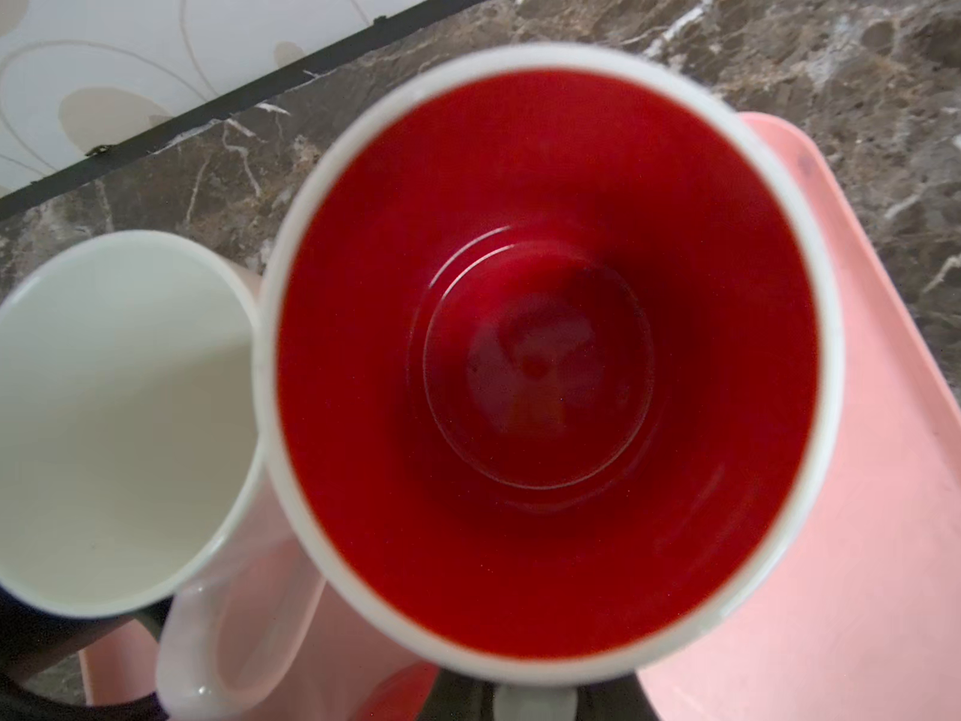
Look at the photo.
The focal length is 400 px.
If you removed whichever of the red mug @ column 547, row 349 or the white mug @ column 119, row 501 is further left in the image, which would remain?
=> The red mug
Does dragging the white mug @ column 119, row 501 rightward take it away from the middle of the image?
=> No
